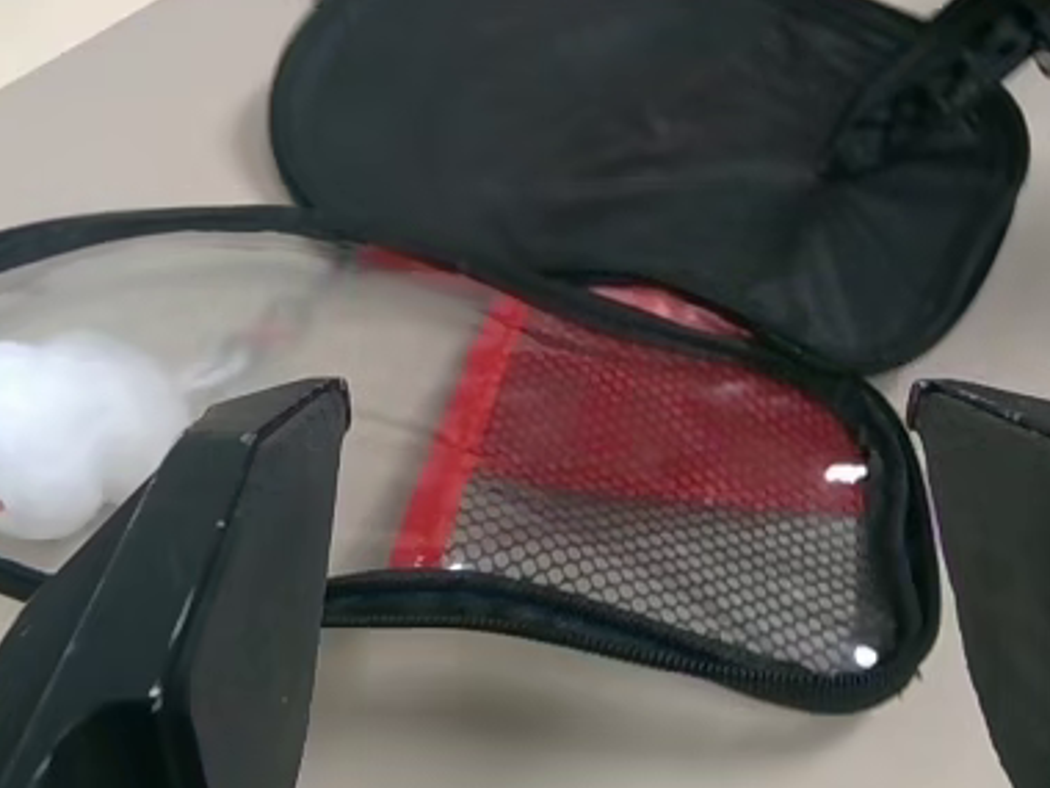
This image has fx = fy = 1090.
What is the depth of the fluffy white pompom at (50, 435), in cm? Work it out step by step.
Real size ≈ 4.8 cm
Edge pixels: (41, 342), (61, 538)
Size in pixels = √((61 - 41)² + (538 - 342)²) = 197 px
Distance = focal length × real size / size in pixels = 1090 × 4.8 / 197 = 26.6 cm
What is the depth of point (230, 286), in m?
0.342
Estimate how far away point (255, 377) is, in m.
0.310
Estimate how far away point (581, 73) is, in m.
0.429
